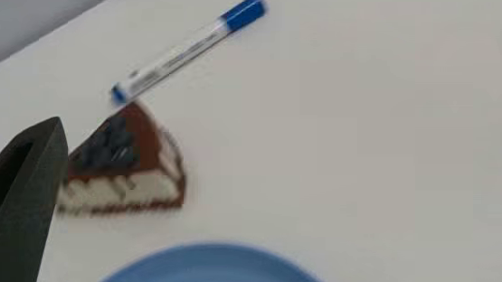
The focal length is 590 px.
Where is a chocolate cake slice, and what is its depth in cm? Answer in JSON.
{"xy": [127, 174], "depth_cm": 37.1}
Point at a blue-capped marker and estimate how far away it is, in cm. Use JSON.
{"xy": [247, 12], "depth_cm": 47.7}
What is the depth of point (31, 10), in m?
0.542
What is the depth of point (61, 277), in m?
0.391
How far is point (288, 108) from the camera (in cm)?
42.4
